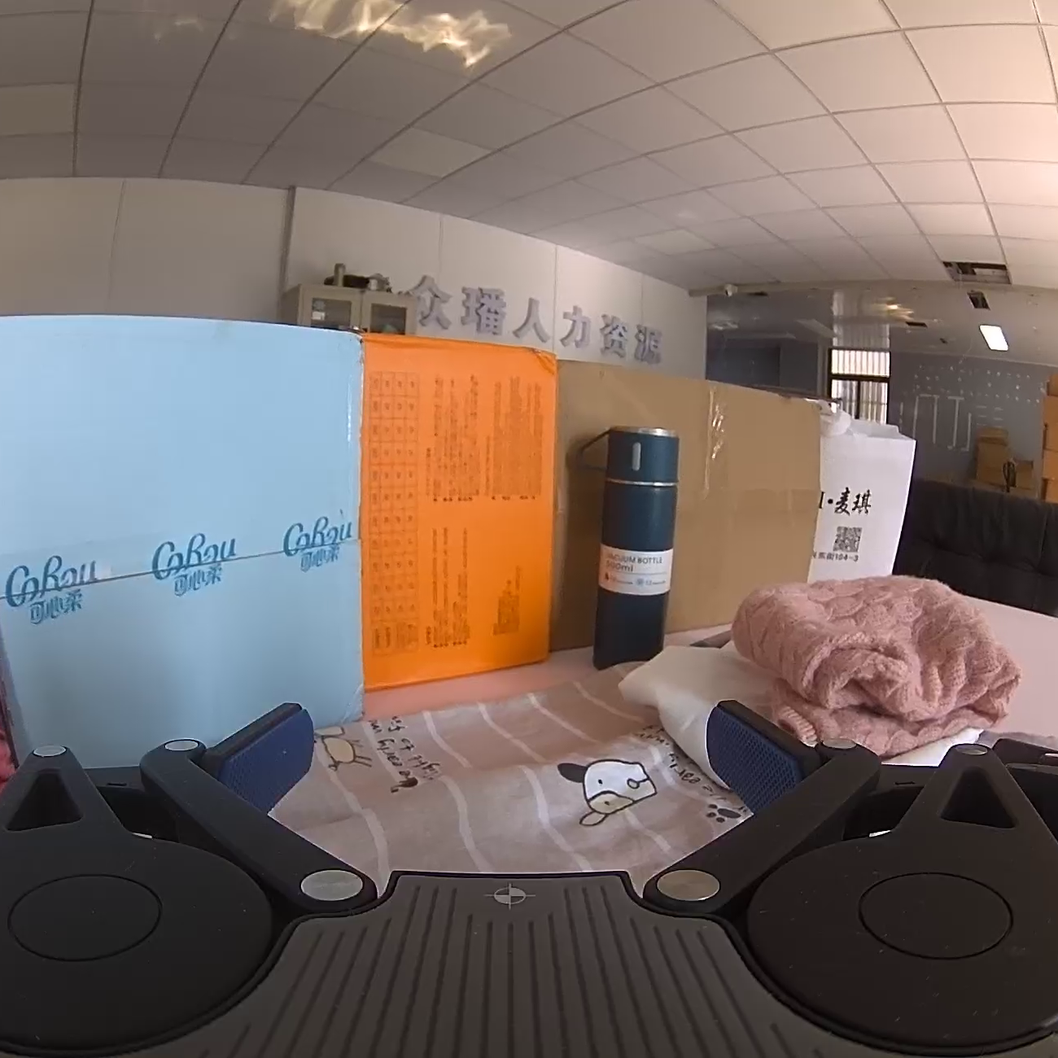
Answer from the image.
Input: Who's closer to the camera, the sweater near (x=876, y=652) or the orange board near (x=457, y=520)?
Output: Pretty sure it's the sweater.
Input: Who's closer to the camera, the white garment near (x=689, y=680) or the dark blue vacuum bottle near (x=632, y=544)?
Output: Pretty sure it's the white garment.
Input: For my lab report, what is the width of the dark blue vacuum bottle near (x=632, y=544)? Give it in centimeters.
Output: Probably around 6.5 centimeters.
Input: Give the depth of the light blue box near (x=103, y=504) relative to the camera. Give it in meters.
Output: Maybe 0.267 meters.
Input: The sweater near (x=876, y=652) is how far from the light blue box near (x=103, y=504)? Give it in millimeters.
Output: My estimate is 440 millimeters.
